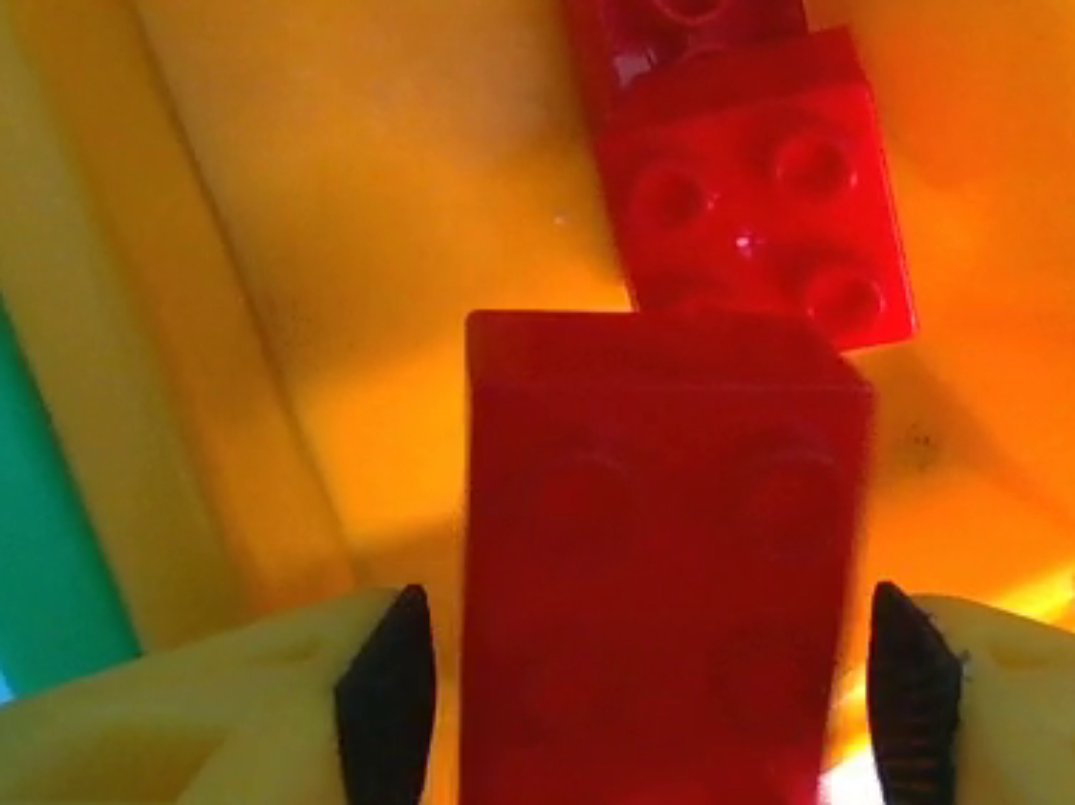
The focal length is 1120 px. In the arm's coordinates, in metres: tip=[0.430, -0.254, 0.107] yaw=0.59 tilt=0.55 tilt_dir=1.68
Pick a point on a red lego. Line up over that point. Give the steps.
Red lego: at (666, 462)
Spot straight below the gripper: (651, 648)
Error right in the image ≈ -0.001 m
Error up in the image ≈ 0.017 m
Image right, in the arm's axes = (cos(yaw), sin(yaw)) = (cos(0.59), sin(0.59)) = (0.831, 0.556)
Image up, in the arm's axes = (-sin(yaw), cos(yaw)) = (-0.556, 0.831)
Move = error right · image right + error up · image up = -0.001 · (0.831, 0.556) + 0.017 · (-0.556, 0.831) = (-0.010, 0.014) m
New position = tip + move = (0.430, -0.254) + (-0.010, 0.014) = (0.420, -0.240) m
Distance to move = √((-0.010)² + 0.014²) = 0.017 m
Already lined up (within 0.02 m)? 0.017 < 0.02, so yes
